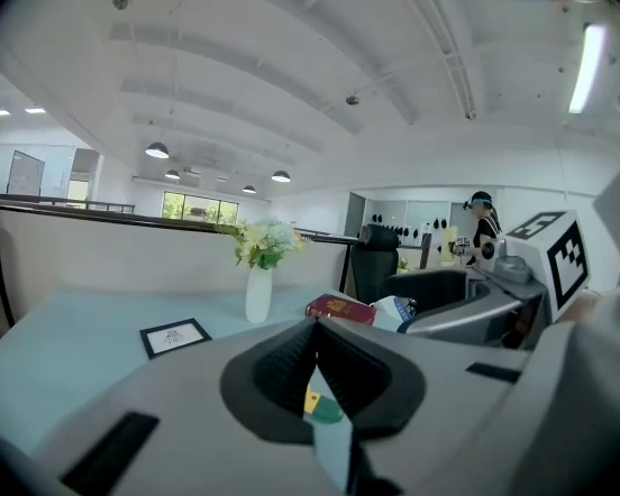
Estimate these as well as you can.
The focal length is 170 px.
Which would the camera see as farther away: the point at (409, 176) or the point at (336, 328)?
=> The point at (409, 176).
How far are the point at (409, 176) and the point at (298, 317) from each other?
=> 334 centimeters.
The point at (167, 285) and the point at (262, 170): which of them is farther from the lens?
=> The point at (262, 170).
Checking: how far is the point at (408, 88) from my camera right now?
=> 186 centimeters.
